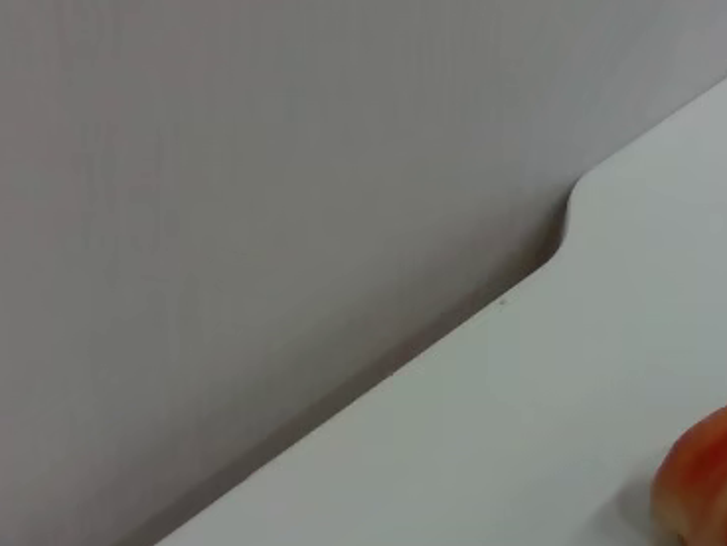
Between point (89, 121) and point (619, 293), what's closest to the camera? -> Point (89, 121) is closest.
Between point (712, 390) and point (50, 523), what's closest to the camera? -> Point (50, 523) is closest.
distance camera point (161, 438) -> I'd say 14.6 inches.
